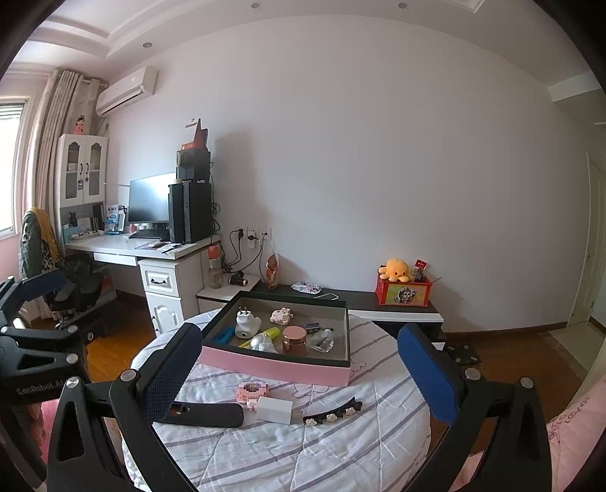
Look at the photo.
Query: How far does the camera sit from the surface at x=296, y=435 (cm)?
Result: Approx. 25.4 centimeters
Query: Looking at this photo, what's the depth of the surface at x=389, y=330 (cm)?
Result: Approx. 117.5 centimeters
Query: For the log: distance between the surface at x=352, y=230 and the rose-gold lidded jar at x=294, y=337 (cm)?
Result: Approx. 113.7 centimeters
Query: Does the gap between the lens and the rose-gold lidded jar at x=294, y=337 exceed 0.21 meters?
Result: Yes
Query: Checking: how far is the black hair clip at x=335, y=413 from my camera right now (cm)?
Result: Approx. 28.2 centimeters
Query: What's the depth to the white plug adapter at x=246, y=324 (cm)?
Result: Approx. 46.6 centimeters
